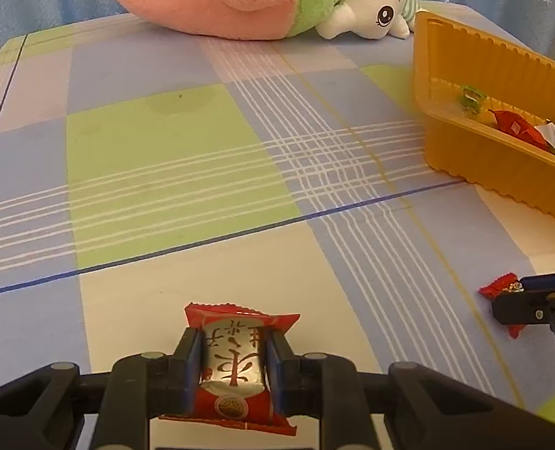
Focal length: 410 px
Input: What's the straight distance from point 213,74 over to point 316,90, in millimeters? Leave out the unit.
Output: 101
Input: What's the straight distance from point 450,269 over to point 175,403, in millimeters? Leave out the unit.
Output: 216
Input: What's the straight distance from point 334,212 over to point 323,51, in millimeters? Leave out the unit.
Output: 244
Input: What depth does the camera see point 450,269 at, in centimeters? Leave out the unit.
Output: 25.7
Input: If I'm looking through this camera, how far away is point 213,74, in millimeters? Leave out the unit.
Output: 386
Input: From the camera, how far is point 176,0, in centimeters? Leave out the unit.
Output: 39.4
